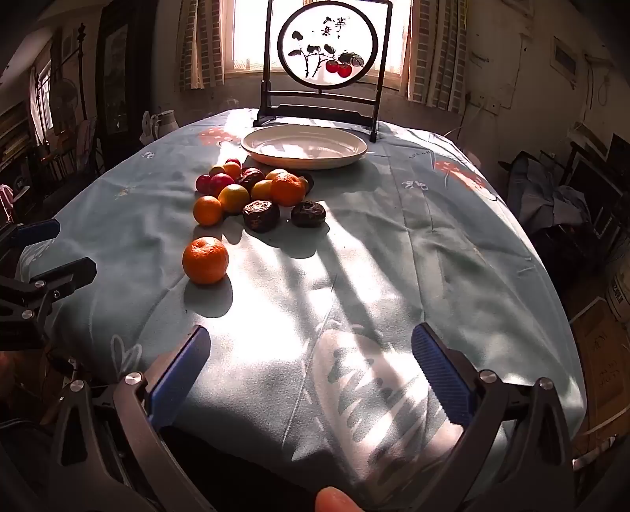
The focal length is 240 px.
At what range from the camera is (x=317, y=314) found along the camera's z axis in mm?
193

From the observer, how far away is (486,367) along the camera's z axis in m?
0.157

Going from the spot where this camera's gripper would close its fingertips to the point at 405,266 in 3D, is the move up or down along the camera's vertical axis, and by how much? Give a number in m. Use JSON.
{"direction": "up", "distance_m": 0.026}

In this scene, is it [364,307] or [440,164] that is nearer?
[364,307]

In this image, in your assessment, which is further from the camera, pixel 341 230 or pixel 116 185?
pixel 116 185

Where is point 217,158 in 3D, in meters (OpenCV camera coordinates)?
(-0.195, -0.204, 0.444)

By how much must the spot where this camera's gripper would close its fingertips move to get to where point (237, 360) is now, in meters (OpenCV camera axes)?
(-0.054, 0.037, 0.024)

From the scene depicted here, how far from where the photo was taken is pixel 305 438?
0.392ft

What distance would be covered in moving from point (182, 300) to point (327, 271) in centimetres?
14.1

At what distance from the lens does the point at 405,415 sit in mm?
130

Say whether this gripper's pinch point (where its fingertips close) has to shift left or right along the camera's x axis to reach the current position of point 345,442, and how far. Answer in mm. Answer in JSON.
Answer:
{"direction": "right", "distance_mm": 20}

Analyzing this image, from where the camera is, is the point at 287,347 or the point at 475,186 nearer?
the point at 287,347

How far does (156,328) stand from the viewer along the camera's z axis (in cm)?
16.4

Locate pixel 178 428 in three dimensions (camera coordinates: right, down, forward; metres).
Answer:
(-0.092, 0.118, 0.116)

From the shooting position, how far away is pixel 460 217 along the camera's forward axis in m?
0.326

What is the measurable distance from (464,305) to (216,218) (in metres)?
0.296

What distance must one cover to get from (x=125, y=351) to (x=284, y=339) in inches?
5.34

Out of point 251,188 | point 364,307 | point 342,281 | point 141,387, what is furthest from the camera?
point 251,188

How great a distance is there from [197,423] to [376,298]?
178 millimetres

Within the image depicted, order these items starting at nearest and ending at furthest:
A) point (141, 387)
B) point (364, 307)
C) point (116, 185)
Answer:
point (141, 387)
point (364, 307)
point (116, 185)

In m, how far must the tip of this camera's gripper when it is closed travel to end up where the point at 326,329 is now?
0.056

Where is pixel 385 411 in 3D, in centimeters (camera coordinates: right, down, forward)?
(4.9, 10.4, 13.3)

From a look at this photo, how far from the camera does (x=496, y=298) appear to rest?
21.1cm

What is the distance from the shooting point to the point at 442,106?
86.3 cm

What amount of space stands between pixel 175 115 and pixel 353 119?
138.6cm

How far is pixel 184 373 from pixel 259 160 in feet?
1.268

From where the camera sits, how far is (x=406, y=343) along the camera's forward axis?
0.179 metres
